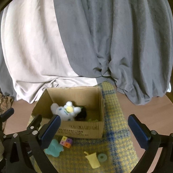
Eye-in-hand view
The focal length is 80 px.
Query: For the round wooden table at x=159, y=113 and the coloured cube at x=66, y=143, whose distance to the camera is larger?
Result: round wooden table
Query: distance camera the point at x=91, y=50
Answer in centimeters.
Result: 38
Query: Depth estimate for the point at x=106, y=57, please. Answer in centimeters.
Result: 44
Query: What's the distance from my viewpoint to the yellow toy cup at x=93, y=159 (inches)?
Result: 7
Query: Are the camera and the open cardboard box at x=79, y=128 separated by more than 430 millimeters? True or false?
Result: False.
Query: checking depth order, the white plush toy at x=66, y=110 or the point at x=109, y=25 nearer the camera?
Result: white plush toy at x=66, y=110
